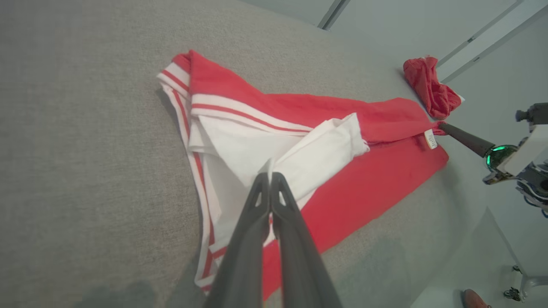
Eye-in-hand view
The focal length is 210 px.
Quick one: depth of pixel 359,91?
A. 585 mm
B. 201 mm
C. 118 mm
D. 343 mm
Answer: D
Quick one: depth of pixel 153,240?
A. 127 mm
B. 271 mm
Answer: A
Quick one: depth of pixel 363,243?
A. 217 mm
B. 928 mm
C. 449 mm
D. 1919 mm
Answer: A
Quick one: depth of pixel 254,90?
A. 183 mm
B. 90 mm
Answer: A
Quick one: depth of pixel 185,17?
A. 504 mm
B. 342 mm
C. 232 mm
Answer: C
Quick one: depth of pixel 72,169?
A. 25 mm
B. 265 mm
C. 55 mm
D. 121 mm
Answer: D
